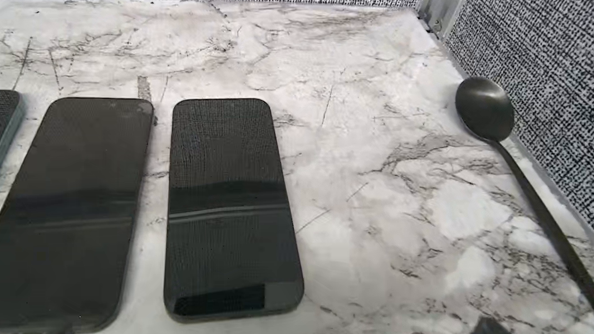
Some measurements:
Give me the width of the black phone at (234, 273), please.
7.0 centimeters.
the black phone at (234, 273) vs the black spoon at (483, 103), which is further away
The black spoon.
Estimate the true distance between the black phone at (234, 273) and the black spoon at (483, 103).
22.7 centimeters.
